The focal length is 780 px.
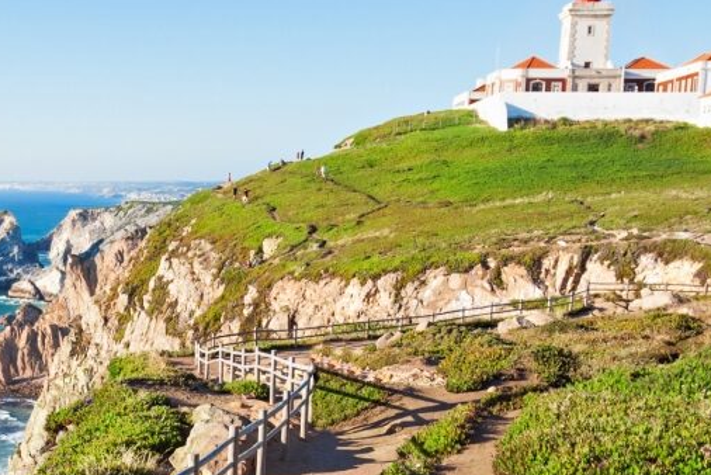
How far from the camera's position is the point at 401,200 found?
71.4 m

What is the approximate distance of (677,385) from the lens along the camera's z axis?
18148 millimetres

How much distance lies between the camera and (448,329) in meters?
31.0

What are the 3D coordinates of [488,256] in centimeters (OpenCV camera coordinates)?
(742, 114, 4420)

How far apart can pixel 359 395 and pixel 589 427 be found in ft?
26.1

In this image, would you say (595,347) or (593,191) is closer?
(595,347)

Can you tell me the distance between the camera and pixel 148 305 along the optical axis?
67.1 meters

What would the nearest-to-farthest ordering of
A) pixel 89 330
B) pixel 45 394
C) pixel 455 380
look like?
pixel 455 380, pixel 45 394, pixel 89 330

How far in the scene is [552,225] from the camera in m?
50.7

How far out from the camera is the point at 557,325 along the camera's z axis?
97.9ft

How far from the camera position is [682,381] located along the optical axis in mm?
18349

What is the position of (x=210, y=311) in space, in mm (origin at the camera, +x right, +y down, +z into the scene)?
(-10760, 5488, 56755)

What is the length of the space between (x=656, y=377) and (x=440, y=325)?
1368 cm

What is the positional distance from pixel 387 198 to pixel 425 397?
52004mm

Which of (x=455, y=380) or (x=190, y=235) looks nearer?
(x=455, y=380)

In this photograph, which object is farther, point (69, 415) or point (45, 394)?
point (45, 394)

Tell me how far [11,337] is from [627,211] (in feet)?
184

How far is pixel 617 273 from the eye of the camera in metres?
40.4

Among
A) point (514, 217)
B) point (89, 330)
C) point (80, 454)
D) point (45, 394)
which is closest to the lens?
point (80, 454)

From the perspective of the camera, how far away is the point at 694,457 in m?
13.5

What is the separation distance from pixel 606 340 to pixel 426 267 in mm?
20374

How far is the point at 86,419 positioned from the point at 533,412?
12.1 metres

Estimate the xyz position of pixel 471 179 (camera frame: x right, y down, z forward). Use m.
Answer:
(10.85, -5.37, 74.66)
